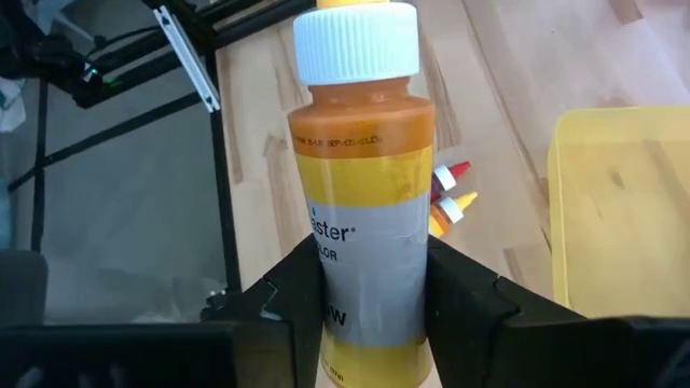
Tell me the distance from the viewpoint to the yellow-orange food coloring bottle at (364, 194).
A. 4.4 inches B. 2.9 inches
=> B
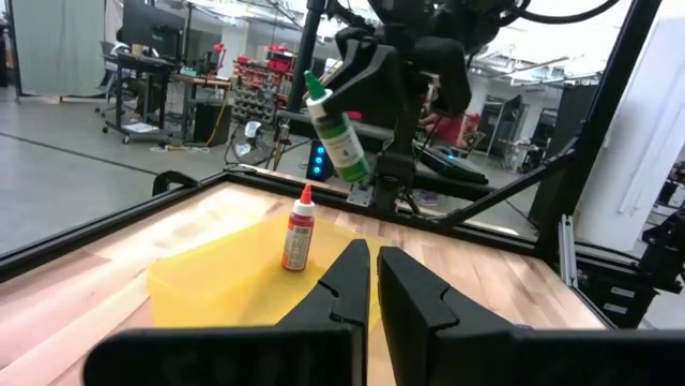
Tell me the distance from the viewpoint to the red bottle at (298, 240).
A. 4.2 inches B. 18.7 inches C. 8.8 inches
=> B
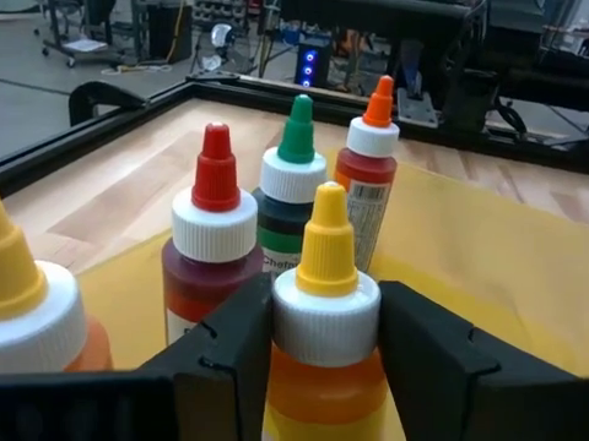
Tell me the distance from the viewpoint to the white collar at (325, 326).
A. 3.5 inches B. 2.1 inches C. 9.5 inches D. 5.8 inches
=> A
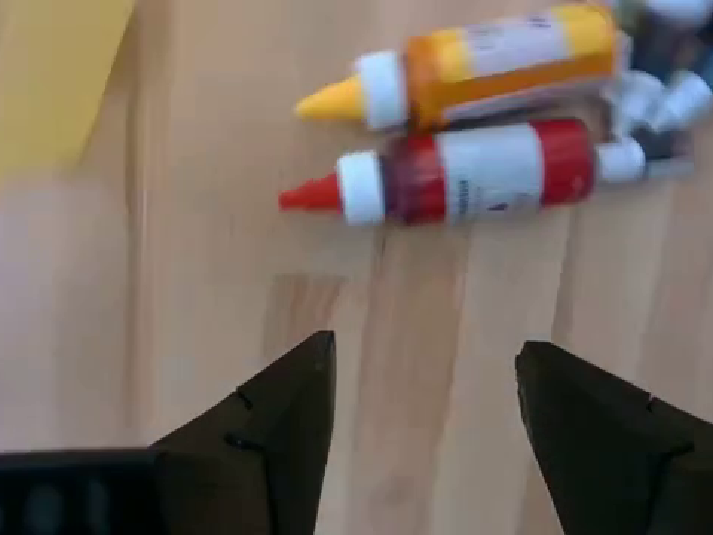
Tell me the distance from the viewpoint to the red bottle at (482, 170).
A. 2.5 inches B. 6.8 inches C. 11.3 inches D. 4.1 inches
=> B
